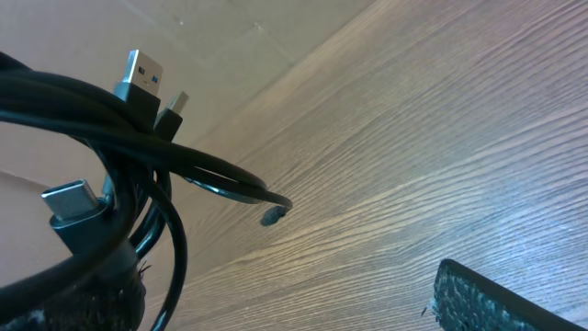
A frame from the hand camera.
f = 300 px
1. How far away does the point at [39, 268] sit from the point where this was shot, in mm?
~846 millimetres.
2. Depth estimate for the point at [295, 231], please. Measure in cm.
~46.1 centimetres.
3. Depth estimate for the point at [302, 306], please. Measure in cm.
~40.0 centimetres.
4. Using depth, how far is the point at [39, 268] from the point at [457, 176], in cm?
~108.1 centimetres.
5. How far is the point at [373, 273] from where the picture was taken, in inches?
~14.1 inches.
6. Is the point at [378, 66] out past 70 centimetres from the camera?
No.
